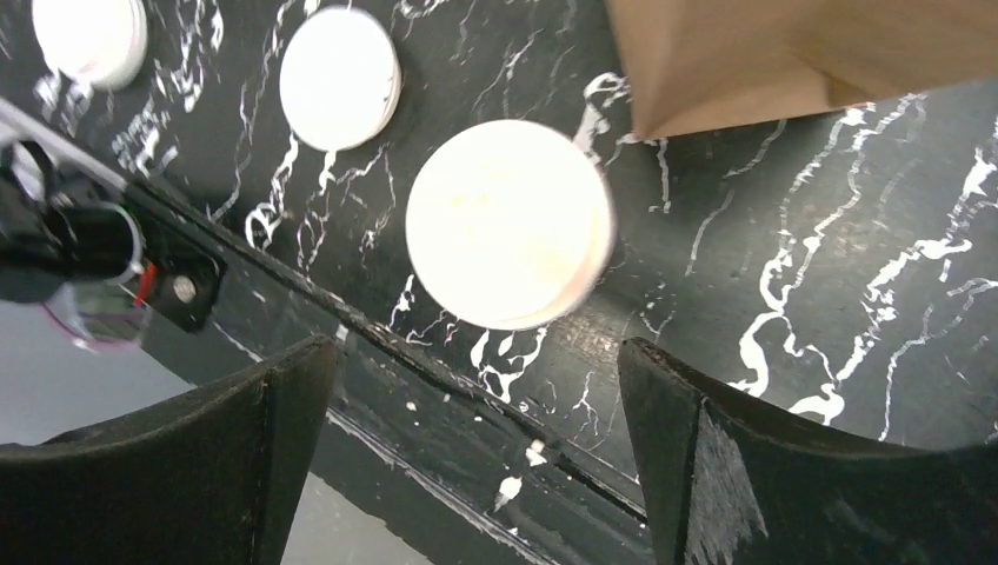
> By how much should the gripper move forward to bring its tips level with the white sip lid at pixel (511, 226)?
about 2.8 in
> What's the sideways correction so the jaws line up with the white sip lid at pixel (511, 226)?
right by 0.5 in
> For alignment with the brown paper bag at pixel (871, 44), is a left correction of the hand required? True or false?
false
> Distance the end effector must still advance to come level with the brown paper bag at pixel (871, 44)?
about 3.8 in
